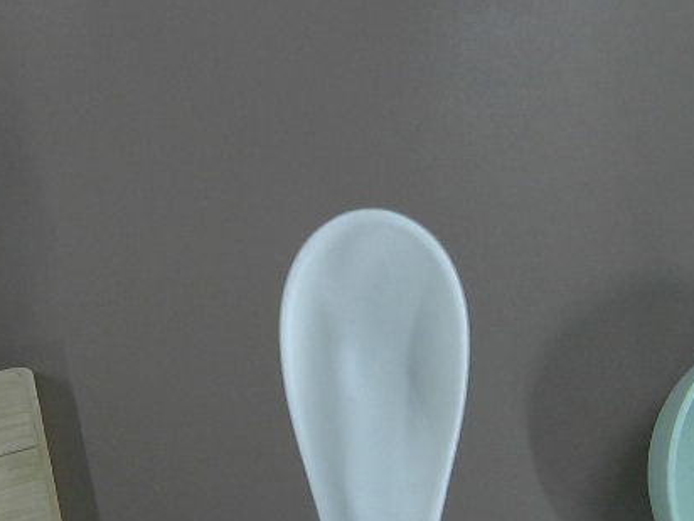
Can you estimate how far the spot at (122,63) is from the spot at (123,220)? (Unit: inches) Approx. 3 inches.
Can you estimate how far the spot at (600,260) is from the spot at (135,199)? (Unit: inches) Approx. 8 inches.
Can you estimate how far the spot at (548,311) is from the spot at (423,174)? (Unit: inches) Approx. 3 inches.
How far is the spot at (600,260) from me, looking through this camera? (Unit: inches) Approx. 15 inches.
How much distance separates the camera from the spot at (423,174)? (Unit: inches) Approx. 14 inches.
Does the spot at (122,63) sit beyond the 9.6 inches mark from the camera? Yes.
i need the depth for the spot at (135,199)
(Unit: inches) Approx. 14 inches.
